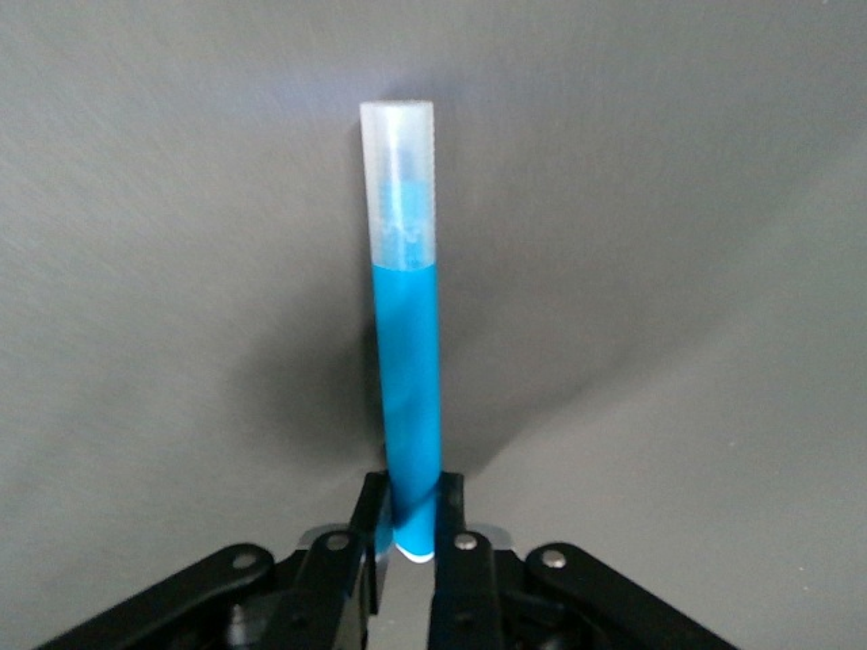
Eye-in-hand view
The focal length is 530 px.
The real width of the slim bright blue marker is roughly 0.015 m.
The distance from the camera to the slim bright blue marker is 0.106 m.
